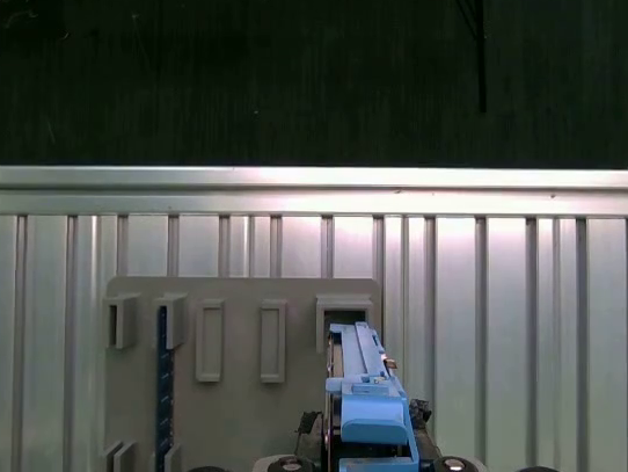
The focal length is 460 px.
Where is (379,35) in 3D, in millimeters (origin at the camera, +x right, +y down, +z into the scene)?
(170, -518, 1176)

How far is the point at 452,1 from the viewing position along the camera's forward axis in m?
1.174

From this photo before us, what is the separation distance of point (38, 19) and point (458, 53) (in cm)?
105.9

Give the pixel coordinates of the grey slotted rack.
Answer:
(242, 419)

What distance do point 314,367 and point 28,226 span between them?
245 mm

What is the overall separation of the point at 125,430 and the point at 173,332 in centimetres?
9.1

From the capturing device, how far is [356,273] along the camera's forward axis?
35.1 centimetres

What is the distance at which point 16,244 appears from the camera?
36.1cm

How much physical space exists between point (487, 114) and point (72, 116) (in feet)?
3.506

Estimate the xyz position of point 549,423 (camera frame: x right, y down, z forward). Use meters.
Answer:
(0.182, 0.145, 0.342)

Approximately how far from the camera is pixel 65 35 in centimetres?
121.3

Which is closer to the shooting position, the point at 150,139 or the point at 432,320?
the point at 432,320

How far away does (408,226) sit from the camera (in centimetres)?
35.2

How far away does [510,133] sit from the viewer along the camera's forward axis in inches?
45.44

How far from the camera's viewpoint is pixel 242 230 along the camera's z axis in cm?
35.5

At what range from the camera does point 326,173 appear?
1.161 ft

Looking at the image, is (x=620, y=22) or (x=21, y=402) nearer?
(x=21, y=402)
